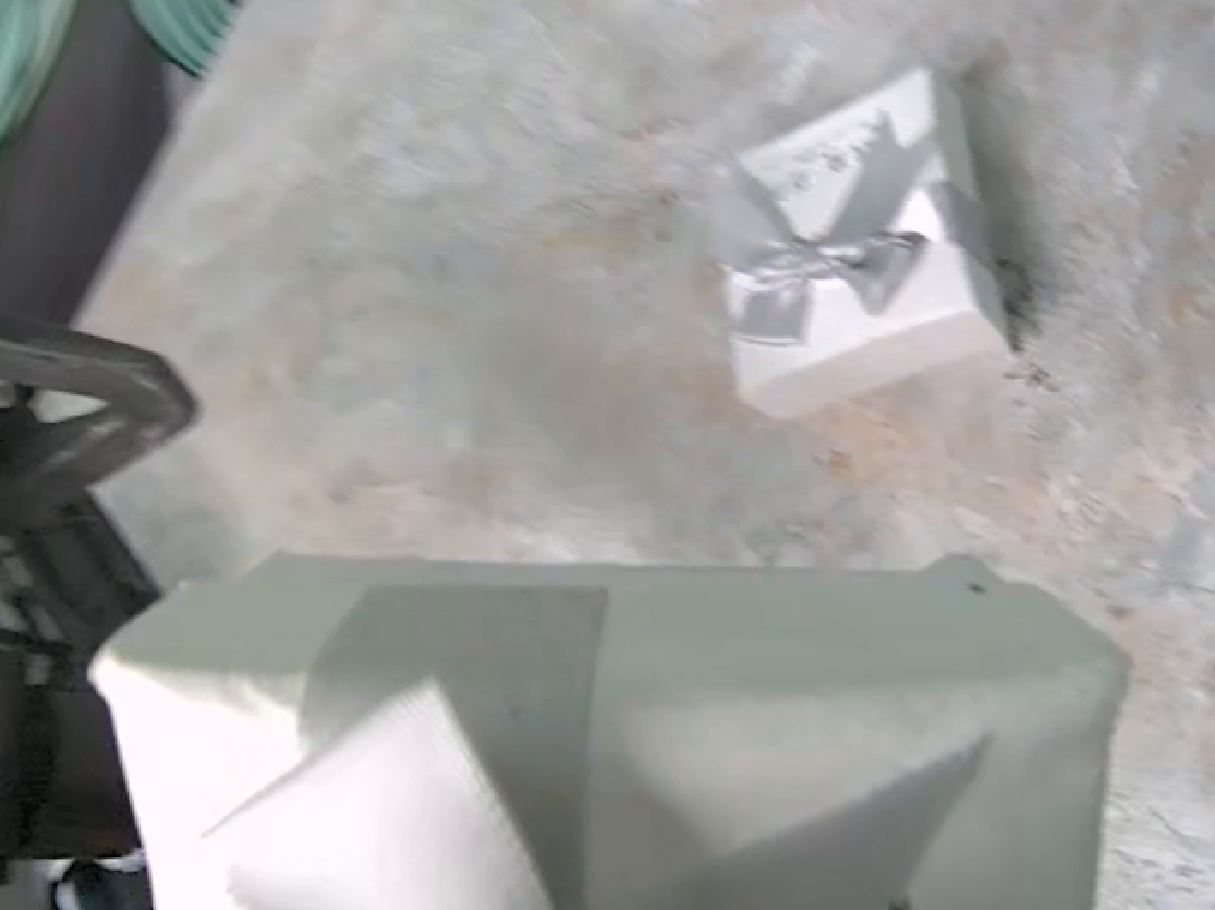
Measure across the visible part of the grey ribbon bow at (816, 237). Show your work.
Physical span ~ 5.4 cm
Opposite edges: (723, 265), (904, 212)
Span in the image = sqrt((904 - 723)**2 + (265 - 212)**2) = 189 px
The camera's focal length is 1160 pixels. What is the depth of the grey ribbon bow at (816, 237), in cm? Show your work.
Distance from the camera = focal length * physical span / span in the image = 1160 * 5.4 / 189 = 33.1 cm
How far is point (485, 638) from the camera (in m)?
0.083
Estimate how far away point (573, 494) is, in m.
0.407
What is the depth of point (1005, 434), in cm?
32.8
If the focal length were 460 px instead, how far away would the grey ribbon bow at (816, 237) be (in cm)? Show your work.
Distance from the camera = focal length * physical span / span in the image = 460 * 5.4 / 189 = 13.1 cm
